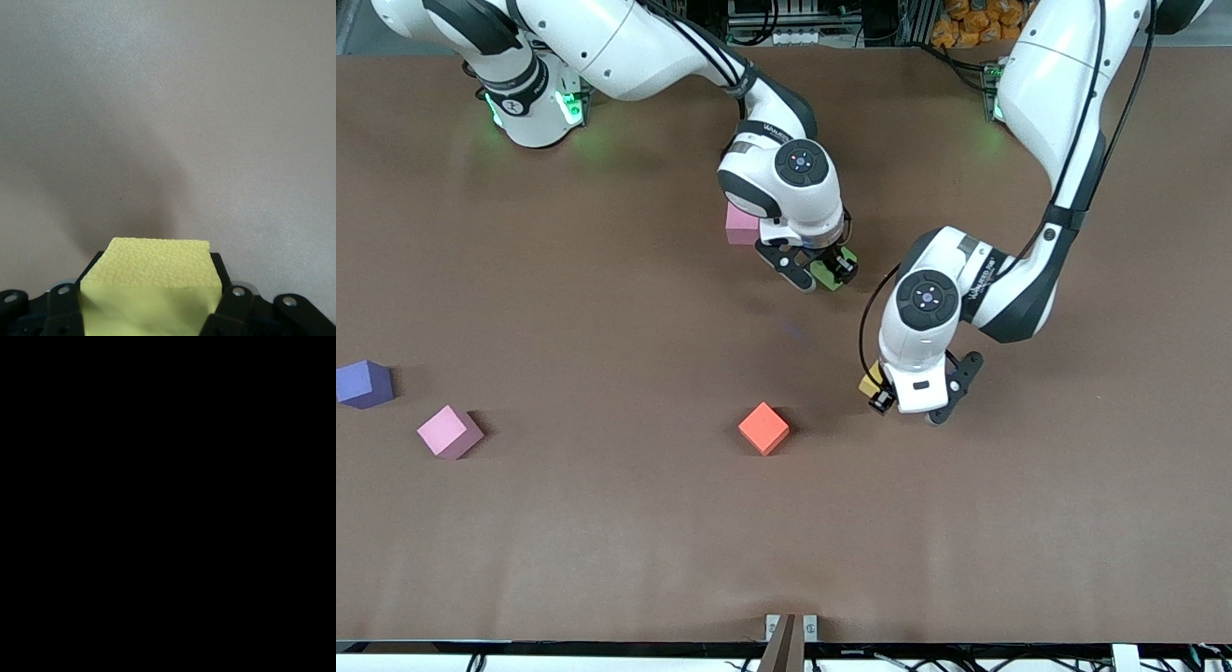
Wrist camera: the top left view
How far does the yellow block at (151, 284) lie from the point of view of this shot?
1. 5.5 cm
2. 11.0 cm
2
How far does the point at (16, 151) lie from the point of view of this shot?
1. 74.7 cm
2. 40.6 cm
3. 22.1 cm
3
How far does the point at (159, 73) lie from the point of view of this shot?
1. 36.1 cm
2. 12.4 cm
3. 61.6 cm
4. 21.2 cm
4
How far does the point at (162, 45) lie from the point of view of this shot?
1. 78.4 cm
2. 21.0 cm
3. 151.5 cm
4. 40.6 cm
2
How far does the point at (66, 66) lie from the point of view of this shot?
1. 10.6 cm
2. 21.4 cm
2
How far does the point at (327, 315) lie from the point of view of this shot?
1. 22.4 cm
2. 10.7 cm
1
